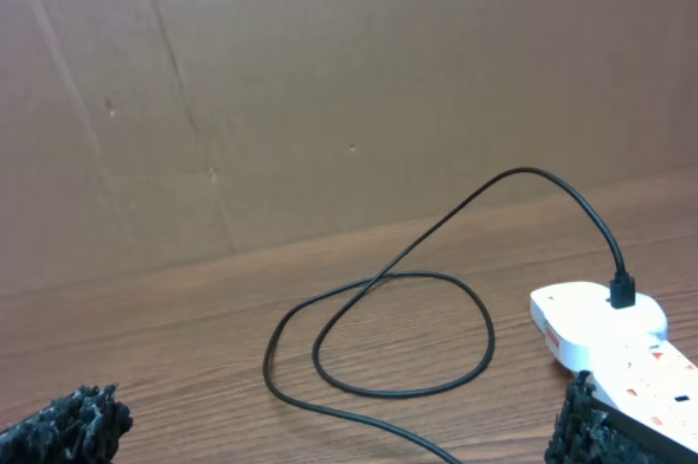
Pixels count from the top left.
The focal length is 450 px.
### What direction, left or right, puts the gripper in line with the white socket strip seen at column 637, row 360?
right

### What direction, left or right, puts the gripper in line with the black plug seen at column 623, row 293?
right

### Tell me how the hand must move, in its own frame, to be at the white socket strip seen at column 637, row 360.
192 mm to the right, then 116 mm down, then 163 mm forward

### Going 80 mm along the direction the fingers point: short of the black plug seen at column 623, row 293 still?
yes

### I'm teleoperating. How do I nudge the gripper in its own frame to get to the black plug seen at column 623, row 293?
180 mm to the right, then 75 mm down, then 179 mm forward

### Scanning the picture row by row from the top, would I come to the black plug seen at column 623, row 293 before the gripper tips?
yes

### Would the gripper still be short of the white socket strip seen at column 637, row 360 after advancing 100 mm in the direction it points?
yes

